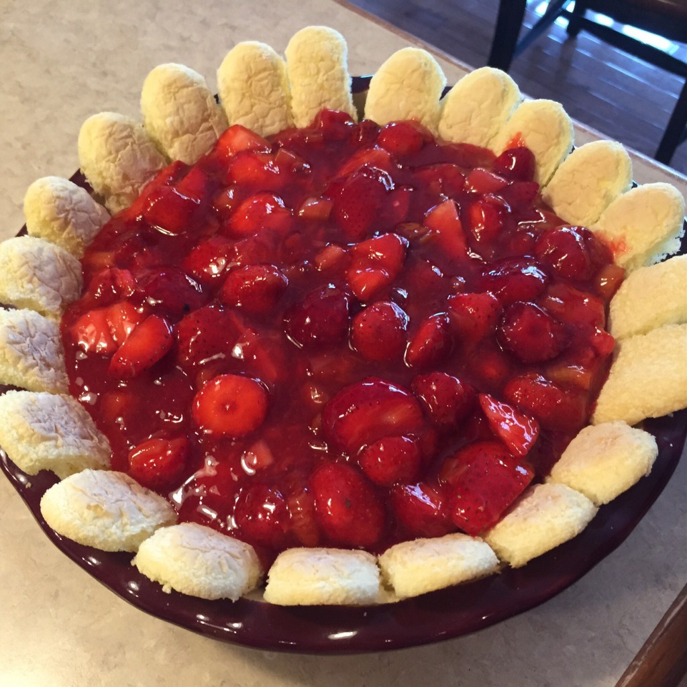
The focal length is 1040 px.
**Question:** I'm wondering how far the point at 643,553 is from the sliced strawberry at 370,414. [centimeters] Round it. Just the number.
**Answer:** 13

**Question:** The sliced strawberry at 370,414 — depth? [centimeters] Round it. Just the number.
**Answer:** 38

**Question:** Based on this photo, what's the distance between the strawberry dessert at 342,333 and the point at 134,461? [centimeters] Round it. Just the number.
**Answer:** 9

